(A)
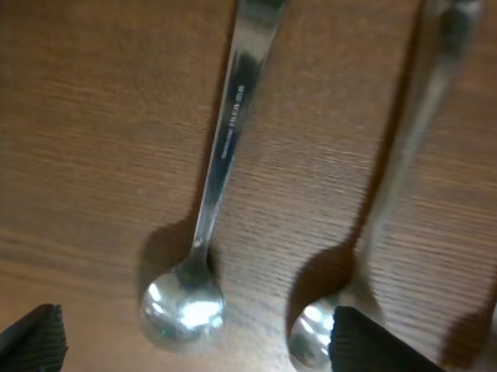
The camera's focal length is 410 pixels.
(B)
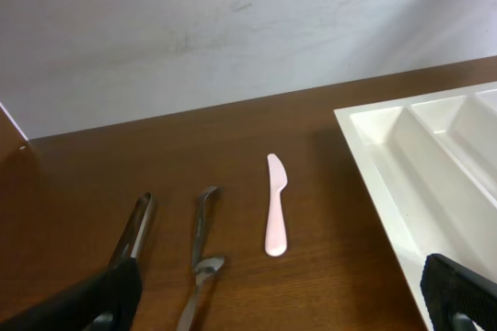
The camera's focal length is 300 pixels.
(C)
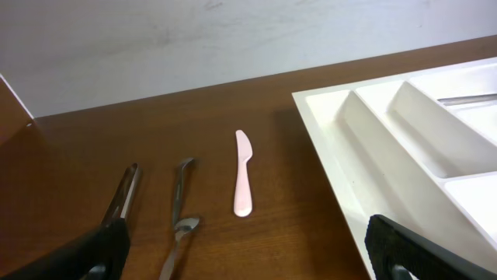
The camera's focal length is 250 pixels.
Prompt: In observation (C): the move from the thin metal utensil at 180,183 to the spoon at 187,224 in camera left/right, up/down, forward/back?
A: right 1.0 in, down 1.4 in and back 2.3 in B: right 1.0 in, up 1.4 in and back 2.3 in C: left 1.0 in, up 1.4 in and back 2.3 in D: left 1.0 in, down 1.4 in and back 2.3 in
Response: A

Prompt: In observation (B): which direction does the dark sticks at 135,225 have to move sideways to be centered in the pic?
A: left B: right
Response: B

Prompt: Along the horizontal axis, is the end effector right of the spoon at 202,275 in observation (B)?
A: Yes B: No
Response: A

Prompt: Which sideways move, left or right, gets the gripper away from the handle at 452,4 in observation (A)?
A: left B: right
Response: A

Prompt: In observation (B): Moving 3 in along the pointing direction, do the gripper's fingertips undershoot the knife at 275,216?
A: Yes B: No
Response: A

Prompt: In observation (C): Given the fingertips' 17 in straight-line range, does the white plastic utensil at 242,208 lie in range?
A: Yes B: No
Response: A

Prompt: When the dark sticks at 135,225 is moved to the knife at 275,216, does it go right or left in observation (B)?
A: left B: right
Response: B

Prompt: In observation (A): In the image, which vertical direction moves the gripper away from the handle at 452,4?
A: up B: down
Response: B

